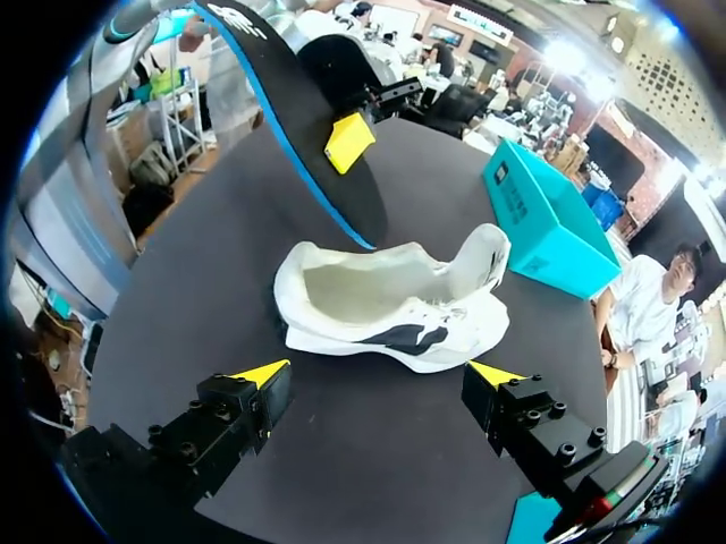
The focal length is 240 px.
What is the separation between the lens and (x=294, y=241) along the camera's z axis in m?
0.329

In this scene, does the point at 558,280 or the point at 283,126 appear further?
the point at 558,280

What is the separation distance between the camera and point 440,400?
0.258 m

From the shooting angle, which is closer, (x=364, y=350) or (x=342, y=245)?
(x=364, y=350)

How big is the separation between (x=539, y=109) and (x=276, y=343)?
5176 mm

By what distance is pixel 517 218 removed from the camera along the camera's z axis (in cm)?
41.3

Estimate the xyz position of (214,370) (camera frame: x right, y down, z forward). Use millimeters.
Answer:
(-185, 103, 209)

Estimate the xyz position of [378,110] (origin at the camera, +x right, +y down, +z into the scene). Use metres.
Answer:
(-0.001, -0.150, 0.175)

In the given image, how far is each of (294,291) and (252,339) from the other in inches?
4.50

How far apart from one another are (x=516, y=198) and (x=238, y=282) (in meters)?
0.527

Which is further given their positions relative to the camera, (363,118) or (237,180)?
(237,180)

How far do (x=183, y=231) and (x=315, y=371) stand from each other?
30.7 centimetres

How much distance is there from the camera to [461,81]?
303.7 cm

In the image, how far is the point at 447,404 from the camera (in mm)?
257

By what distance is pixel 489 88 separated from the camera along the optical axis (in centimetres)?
276.2

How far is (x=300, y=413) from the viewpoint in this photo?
21.5cm

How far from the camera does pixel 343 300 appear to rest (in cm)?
22.6
